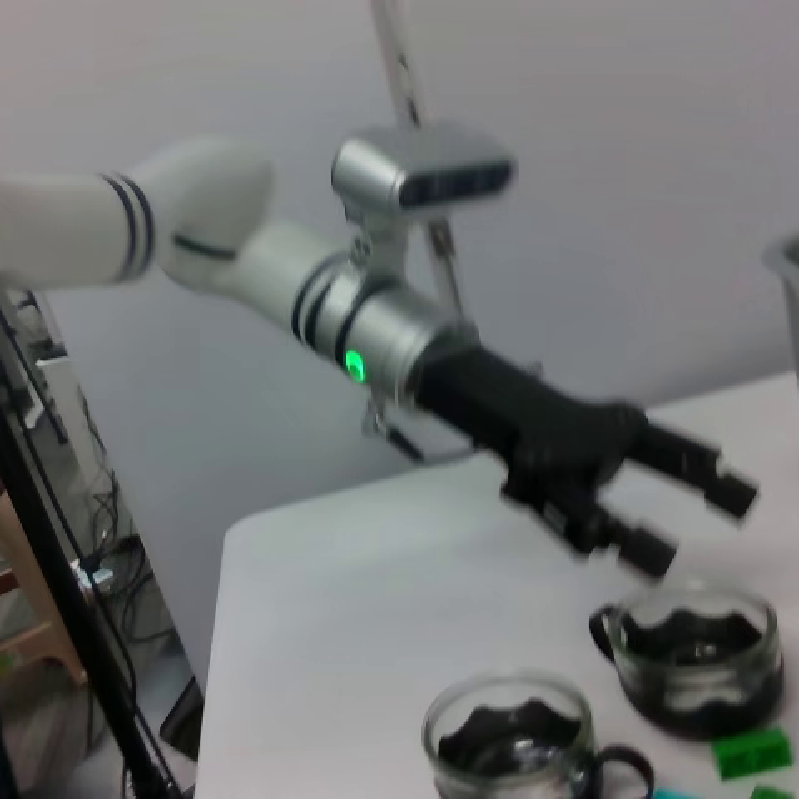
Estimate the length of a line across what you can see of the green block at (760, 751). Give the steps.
True size ≈ 3.2 cm
Endpoints: (715, 762), (790, 745)
Apparent size = √((790 - 715)² + (762 - 745)²) = 77 px
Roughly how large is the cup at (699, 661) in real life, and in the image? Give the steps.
True size ≈ 7.1 cm
Endpoints: (618, 673), (779, 650)
Apparent size = √((779 - 618)² + (673 - 650)²) = 163 px
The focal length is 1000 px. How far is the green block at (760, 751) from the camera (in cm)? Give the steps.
Depth = focal length · true size / apparent size = 1000 · 3.2 / 77 = 41.6 cm
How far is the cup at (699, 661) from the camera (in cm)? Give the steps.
Depth = focal length · true size / apparent size = 1000 · 7.1 / 163 = 43.6 cm
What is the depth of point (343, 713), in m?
0.556
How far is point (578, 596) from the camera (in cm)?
59.0
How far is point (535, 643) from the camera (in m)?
0.562
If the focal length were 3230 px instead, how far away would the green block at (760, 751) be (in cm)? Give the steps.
Depth = focal length · true size / apparent size = 3230 · 3.2 / 77 = 134.2 cm
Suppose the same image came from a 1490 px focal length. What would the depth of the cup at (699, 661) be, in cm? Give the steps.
Depth = focal length · true size / apparent size = 1490 · 7.1 / 163 = 64.9 cm
